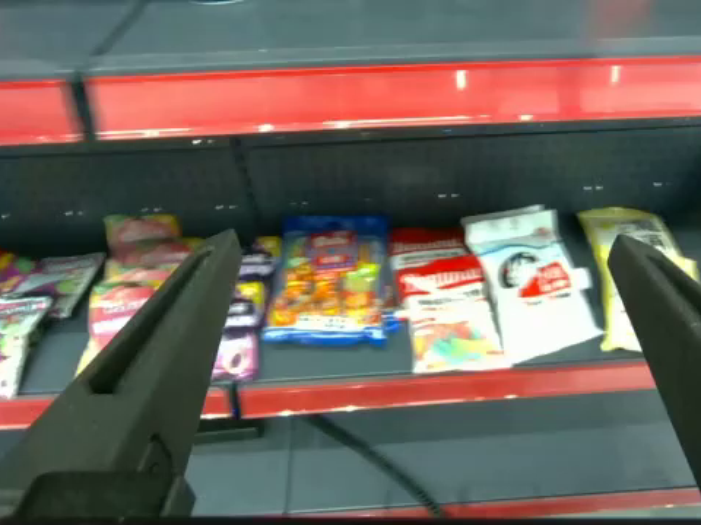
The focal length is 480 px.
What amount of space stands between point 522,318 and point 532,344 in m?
0.037

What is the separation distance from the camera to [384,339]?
61.8 centimetres

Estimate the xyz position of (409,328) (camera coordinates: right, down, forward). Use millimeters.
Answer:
(81, 91, 644)

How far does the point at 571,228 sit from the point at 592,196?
63 millimetres

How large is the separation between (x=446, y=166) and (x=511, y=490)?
60.4 cm

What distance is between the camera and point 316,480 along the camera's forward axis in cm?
89.2

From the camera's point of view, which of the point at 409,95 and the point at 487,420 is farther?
the point at 487,420

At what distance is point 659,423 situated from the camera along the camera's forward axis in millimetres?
909

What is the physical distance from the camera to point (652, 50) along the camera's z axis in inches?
12.29

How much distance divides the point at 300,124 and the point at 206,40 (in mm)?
99

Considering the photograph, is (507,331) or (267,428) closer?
(507,331)

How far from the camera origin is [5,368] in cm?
65.7

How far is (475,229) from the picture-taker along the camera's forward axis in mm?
688

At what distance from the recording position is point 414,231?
0.786 m

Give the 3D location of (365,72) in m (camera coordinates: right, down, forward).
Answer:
(0.011, -0.125, 0.318)

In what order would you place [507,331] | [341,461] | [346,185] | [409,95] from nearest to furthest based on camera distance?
[409,95] < [507,331] < [346,185] < [341,461]

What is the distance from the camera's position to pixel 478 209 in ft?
2.568

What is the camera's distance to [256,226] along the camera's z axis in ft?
2.639

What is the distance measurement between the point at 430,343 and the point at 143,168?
1.591 ft

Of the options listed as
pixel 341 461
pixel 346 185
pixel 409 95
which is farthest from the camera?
pixel 341 461

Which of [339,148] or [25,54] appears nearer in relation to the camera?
[25,54]

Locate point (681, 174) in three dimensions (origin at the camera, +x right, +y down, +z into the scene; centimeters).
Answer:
(53.4, -14.3, 73.1)

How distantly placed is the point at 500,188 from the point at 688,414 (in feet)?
2.304
